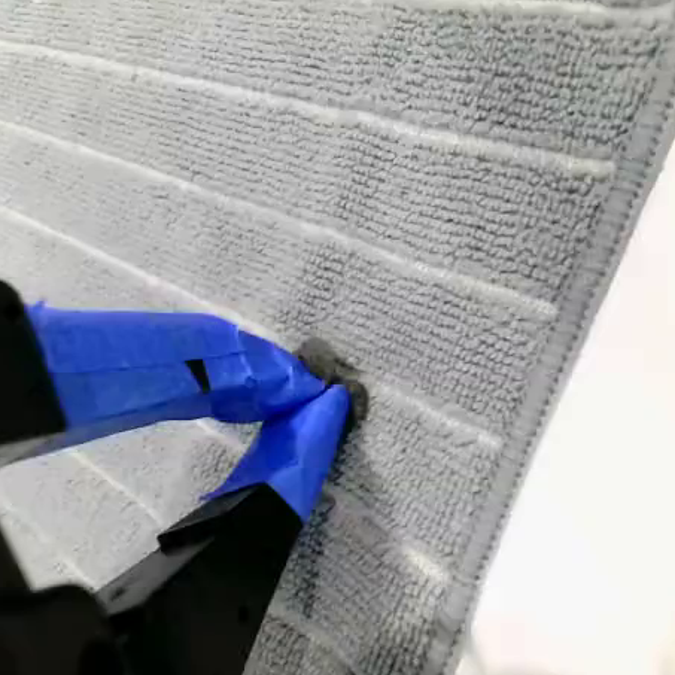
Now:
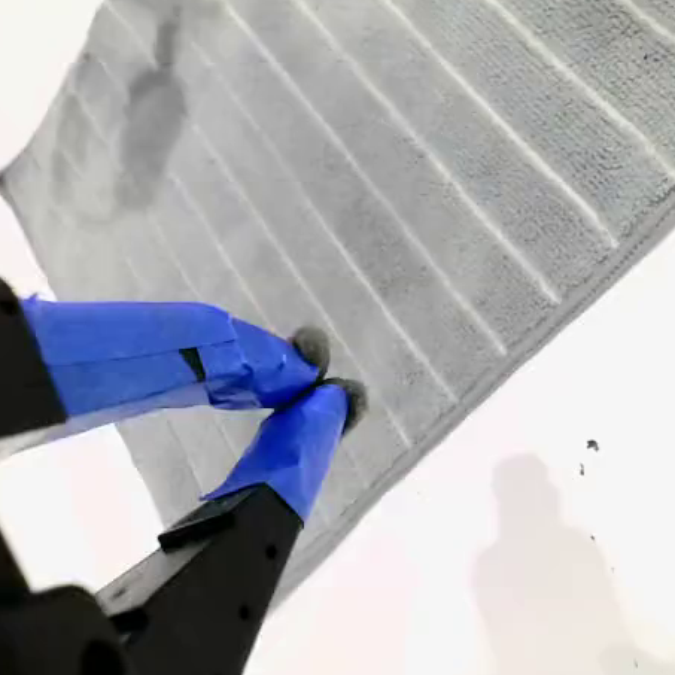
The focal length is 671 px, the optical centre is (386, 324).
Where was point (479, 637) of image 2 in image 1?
out of view
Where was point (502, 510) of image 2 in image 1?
out of view
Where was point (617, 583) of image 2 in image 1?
out of view
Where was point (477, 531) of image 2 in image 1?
out of view
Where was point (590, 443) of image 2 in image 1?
out of view
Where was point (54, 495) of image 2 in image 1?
out of view
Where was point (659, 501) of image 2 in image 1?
out of view
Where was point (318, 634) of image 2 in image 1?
out of view
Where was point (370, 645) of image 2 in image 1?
out of view
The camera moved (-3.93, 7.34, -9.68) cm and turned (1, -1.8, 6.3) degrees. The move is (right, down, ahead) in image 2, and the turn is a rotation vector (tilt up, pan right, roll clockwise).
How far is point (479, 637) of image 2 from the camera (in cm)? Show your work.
In image 1: out of view, so can't triangulate
Depth by eye ≈ 22.8 cm
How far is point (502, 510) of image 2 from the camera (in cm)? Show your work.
In image 1: out of view, so can't triangulate
Depth by eye ≈ 22.7 cm
